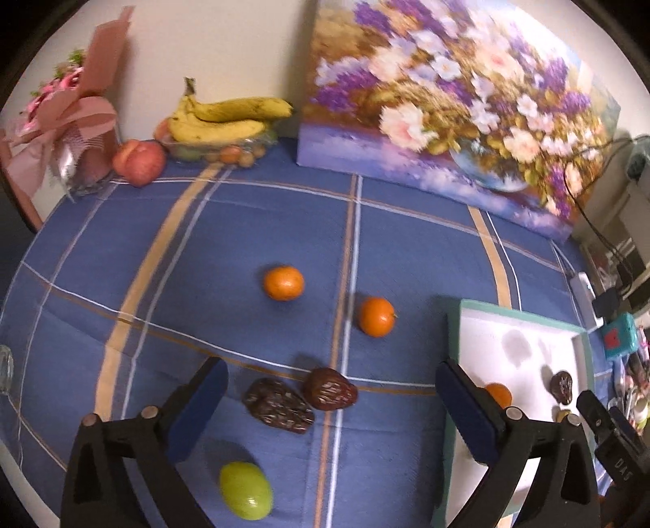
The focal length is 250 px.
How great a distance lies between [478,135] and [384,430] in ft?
1.323

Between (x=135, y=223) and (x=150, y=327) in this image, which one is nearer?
(x=150, y=327)

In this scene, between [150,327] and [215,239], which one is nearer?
[150,327]

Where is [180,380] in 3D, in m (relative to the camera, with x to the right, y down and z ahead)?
(-0.131, 0.085, 0.181)

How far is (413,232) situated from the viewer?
11.88 inches

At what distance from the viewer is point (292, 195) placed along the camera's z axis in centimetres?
31.0

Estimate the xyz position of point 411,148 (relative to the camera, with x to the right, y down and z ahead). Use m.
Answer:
(0.122, -0.202, 0.312)

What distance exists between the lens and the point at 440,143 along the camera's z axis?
0.298 meters

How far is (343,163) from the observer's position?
34.2 centimetres

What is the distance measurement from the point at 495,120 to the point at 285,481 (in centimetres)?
50.3

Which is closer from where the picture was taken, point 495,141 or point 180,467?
point 180,467

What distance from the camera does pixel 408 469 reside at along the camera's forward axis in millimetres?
166

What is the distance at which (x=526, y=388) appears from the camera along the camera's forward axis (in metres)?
0.208

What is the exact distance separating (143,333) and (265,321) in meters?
0.130

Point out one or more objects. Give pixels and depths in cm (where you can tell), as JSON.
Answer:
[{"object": "green fruit", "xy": [245, 495]}, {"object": "blue plaid tabletop", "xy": [243, 227], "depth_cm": 27.4}, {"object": "peach", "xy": [139, 162], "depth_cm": 26.7}]

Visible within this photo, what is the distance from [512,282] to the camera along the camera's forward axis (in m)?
0.280

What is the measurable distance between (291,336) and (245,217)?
15.8 centimetres

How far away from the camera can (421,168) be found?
1.092 feet
